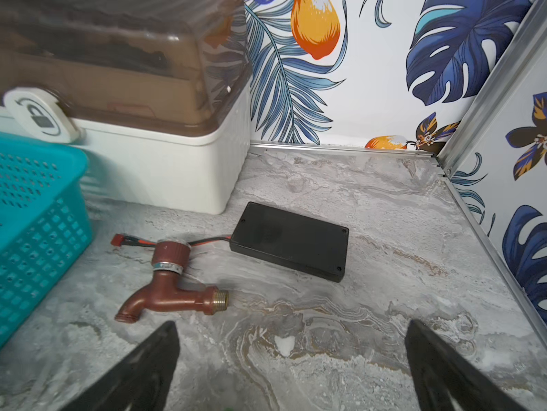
(1) find the forward offset of the brown faucet from the fingertips along the gripper's axis
(Unit: mm)
Solution: 118 millimeters
(2) Relative to my fingertips, how far to the side is the brown faucet (mm)?
Solution: left 129 millimeters
